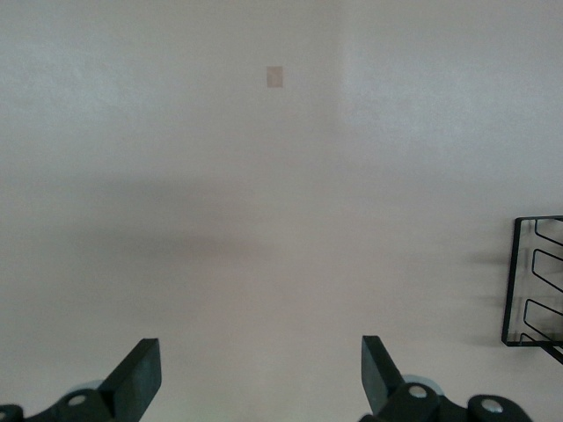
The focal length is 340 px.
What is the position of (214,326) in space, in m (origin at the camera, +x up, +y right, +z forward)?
(-0.196, -0.122, 0.595)

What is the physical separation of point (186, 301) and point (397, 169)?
0.41m

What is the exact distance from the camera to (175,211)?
1.811ft

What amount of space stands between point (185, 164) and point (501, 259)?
0.54 m

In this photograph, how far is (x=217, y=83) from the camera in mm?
509

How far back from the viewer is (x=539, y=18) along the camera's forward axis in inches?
18.94

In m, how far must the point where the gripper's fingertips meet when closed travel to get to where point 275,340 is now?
0.46

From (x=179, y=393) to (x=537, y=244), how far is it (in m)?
0.67

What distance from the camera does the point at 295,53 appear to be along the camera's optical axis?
1.631ft

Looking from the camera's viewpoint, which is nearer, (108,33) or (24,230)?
(108,33)

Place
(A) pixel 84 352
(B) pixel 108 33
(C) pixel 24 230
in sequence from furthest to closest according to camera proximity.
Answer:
(A) pixel 84 352, (C) pixel 24 230, (B) pixel 108 33

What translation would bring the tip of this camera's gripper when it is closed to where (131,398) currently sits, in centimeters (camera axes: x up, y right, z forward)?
(-0.5, -4.5, -4.2)

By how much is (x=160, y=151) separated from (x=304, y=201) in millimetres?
240

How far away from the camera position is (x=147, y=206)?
55.1 cm

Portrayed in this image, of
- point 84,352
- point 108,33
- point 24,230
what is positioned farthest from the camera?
point 84,352

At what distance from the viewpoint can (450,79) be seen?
0.50 metres

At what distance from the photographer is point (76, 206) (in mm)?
553

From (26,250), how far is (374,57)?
64.1 cm

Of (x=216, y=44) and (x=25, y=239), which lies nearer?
(x=216, y=44)

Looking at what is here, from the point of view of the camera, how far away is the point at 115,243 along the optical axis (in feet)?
1.86

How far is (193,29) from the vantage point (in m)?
0.49

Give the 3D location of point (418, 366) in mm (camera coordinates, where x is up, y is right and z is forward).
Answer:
(-270, 239, 604)

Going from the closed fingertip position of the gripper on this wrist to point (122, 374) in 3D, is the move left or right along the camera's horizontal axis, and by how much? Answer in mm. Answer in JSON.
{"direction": "left", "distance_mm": 46}

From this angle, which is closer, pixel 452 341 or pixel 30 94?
pixel 30 94

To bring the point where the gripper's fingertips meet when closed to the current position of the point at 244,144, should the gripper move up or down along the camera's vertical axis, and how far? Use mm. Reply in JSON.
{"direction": "up", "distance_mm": 171}

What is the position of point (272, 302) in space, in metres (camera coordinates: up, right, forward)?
(-0.151, -0.020, 0.583)

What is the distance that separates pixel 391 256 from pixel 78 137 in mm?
535
